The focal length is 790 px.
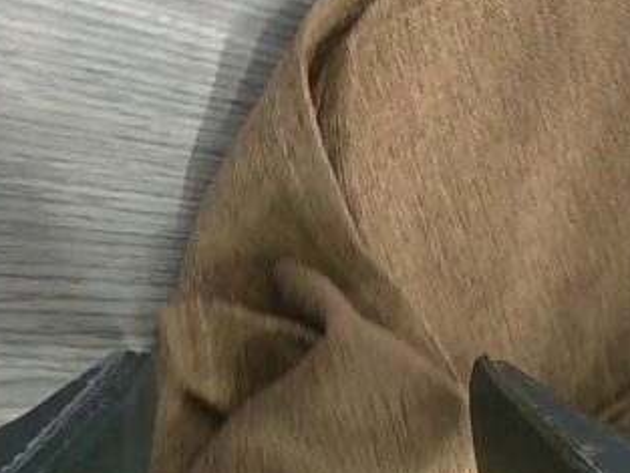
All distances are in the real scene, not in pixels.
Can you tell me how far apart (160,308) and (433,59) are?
7.9 cm

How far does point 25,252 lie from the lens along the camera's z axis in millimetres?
144

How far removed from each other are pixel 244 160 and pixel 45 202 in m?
0.037

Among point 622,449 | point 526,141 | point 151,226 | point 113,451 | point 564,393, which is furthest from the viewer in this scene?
point 564,393

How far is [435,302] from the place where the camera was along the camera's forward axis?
0.187 meters

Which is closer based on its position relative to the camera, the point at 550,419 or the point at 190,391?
the point at 550,419

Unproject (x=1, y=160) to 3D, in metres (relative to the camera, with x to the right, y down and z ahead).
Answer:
(-0.055, -0.013, 0.139)

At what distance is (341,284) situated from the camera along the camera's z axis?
0.535ft

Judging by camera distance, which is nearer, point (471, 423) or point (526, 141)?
point (471, 423)

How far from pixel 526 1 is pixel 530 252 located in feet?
0.198

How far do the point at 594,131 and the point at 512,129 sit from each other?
2.7cm

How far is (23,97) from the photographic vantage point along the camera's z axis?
5.45 inches

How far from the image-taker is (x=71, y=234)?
0.483ft

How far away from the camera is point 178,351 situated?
0.513ft

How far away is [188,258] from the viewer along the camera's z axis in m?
0.157

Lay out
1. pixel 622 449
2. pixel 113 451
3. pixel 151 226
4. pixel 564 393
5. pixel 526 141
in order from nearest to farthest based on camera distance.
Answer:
pixel 622 449, pixel 113 451, pixel 151 226, pixel 526 141, pixel 564 393

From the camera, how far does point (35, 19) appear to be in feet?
0.448

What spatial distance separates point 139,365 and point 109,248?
2.4 cm

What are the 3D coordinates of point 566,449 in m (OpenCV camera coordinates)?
(0.031, 0.026, 0.096)

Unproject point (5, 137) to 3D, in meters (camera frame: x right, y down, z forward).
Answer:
(-0.054, -0.017, 0.138)

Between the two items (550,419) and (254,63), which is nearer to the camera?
(550,419)

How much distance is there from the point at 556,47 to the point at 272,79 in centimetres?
7.6

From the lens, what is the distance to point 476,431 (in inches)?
5.80
